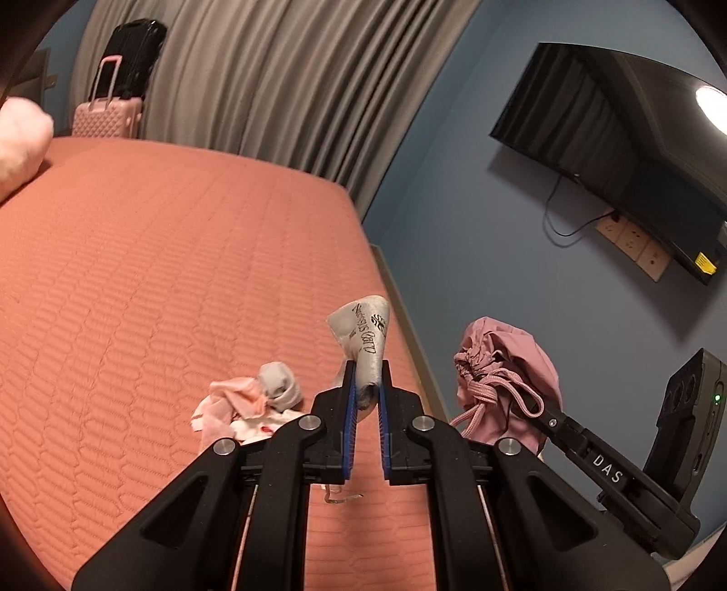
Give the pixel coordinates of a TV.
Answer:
(614, 150)

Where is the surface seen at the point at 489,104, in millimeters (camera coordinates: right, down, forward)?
(601, -935, 1034)

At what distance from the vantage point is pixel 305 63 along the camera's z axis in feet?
3.544

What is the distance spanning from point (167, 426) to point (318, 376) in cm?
22.4

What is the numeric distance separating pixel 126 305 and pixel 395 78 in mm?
1601

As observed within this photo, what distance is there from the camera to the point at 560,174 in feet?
2.257

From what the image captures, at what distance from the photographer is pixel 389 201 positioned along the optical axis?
1.706 meters

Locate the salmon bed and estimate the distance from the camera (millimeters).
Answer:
(159, 273), 385 millimeters

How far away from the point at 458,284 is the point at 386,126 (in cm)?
102.9

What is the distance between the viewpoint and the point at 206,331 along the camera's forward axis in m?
0.357

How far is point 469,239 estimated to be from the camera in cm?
109.1

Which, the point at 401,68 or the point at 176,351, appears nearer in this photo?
the point at 176,351

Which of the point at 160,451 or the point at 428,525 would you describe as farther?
the point at 428,525

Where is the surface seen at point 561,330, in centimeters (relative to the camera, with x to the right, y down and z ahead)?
(55.6, 10.0, 65.2)

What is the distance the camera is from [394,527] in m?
0.247

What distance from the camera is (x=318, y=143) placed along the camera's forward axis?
1.371 m

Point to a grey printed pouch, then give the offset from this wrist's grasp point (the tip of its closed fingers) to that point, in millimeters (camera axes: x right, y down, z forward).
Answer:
(364, 332), offset (-1, -19, -10)

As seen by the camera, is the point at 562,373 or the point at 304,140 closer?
the point at 562,373

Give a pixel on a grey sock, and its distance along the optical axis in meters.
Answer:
[280, 385], 0.298 meters

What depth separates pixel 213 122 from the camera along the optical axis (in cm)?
111.6

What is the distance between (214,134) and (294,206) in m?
0.950
